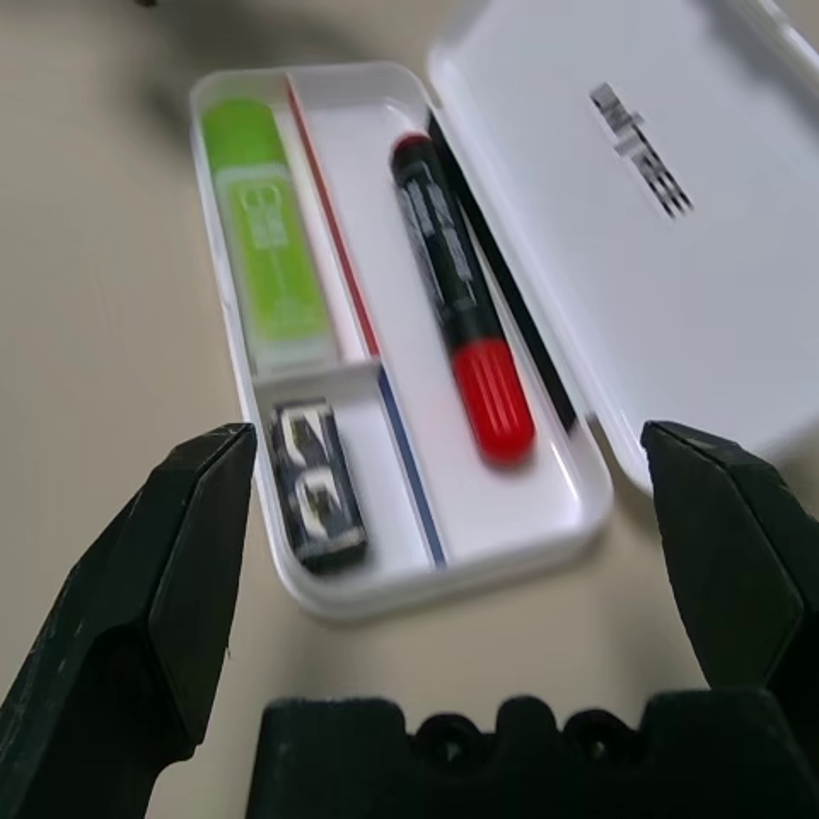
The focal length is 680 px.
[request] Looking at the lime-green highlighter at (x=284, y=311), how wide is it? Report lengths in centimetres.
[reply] 2.3 centimetres
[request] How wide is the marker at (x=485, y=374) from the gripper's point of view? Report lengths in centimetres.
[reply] 1.6 centimetres
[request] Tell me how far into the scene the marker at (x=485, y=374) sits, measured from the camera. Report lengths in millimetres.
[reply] 181 millimetres
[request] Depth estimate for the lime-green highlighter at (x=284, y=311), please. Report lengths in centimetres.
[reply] 18.9 centimetres
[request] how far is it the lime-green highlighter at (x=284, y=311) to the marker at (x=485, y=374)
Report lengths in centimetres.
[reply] 5.9 centimetres
